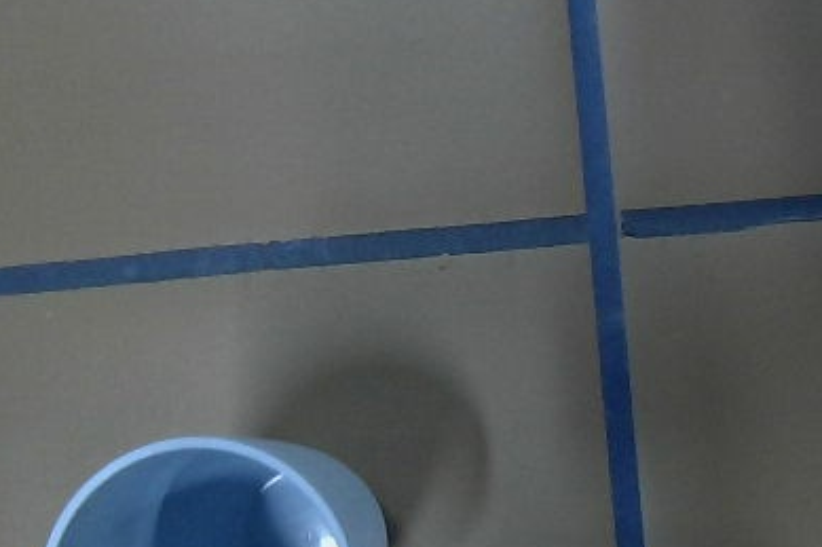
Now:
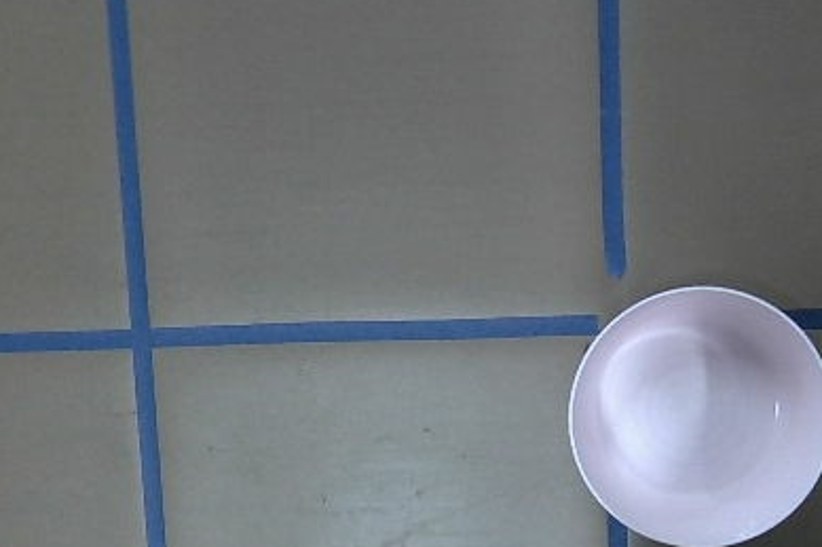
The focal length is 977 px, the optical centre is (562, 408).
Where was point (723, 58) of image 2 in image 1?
[788, 534]
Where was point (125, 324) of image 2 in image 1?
out of view
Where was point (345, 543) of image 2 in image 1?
out of view
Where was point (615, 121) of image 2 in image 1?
out of view
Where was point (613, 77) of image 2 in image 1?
out of view
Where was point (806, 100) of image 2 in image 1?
out of view
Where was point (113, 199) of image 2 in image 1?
out of view
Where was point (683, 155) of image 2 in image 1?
out of view
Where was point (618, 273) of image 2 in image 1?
out of view
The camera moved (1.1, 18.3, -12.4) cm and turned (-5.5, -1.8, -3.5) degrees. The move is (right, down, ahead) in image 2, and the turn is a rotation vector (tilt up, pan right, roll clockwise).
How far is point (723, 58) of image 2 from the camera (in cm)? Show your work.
Same point in image 1: (788, 534)
Lens distortion: small
Corrected for the turn = (788, 534) rotated by (5.5, 1.8, 3.5) degrees = (813, 455)
Shift in y = 455 − 58 = 397 px
Pixels from centre = 455 − 408 = 47 px
Depth = (focal length × move down − pixels from centre × move ahead) / shift = (977 × 18.3 − 47 × (-12.4)) / 397 = (17879.1 − (-582.8)) / 397 = 18461.9 / 397 = 46.5 cm
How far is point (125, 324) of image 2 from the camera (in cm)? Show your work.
Same point in image 1: out of view, so can't triangulate
Estimated depth ≈ 49.5 cm
